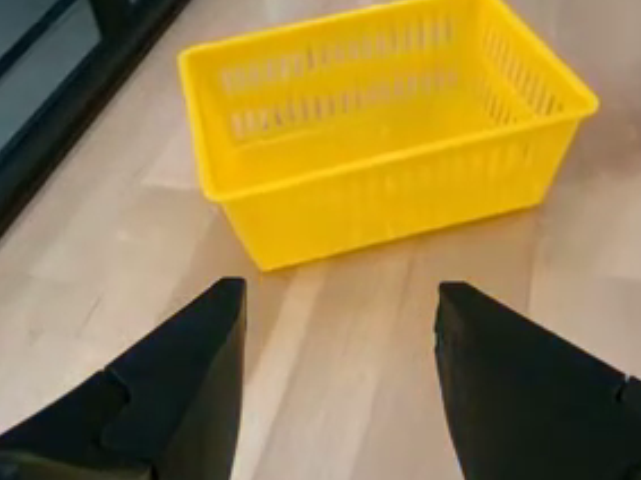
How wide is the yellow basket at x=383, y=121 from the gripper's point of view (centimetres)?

about 15.2 centimetres

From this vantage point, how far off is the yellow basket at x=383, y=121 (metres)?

about 0.374 metres

